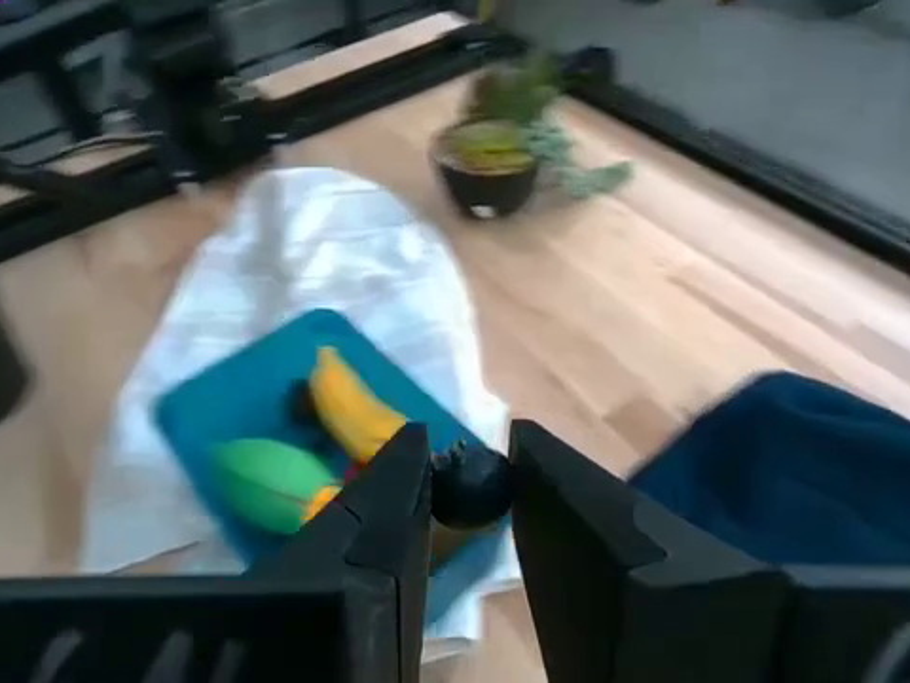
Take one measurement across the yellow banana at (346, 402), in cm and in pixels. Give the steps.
Actual span ≈ 3.5 cm
Edge pixels: (325, 424), (363, 385)
Span in pixels = sqrt((363 - 325)^2 + (424 - 385)^2) = 54 px
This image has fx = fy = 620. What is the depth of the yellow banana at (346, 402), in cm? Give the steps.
Distance from the camera = focal length * actual span / span in pixels = 620 * 3.5 / 54 = 40.2 cm
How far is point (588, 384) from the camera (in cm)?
43.4
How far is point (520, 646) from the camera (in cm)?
32.5
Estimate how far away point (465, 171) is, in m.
0.52
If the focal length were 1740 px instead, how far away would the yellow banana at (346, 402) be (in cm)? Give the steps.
Distance from the camera = focal length * actual span / span in pixels = 1740 * 3.5 / 54 = 112.8 cm
